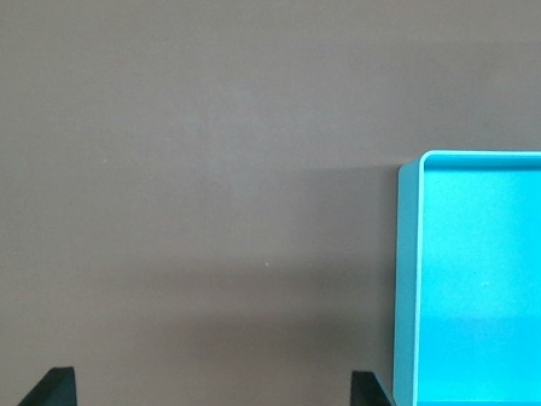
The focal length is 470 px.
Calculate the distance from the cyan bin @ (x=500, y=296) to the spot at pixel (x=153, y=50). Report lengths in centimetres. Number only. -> 53
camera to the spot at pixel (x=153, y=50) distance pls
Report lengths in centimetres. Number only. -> 57
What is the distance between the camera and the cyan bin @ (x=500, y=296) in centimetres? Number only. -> 59
